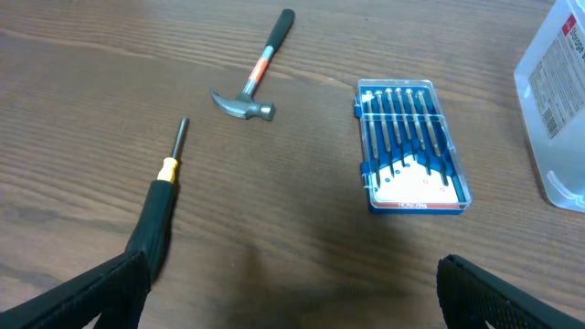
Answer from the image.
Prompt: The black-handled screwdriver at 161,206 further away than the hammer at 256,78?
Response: No

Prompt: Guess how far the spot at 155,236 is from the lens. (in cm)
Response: 19.7 centimetres

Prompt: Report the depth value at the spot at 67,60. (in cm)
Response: 33.1 centimetres

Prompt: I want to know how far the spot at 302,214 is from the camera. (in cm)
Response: 21.8 centimetres

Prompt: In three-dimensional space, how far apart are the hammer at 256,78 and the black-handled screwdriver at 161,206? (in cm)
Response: 15.3 centimetres

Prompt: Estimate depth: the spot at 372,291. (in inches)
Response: 7.4 inches

